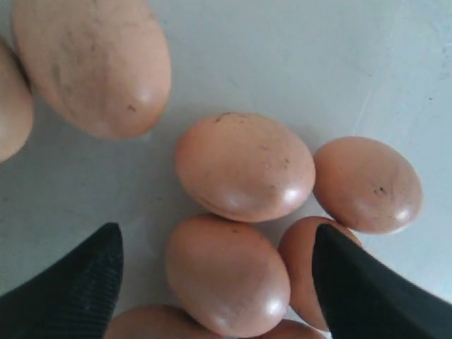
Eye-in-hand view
Operator: Looking at the brown egg located at (228, 278), how wide is it?
Robot: 2.0 inches
Operator: Tell me how far into the scene the brown egg located at (228, 278) sits, measured from the camera.
Robot: 4.8 inches
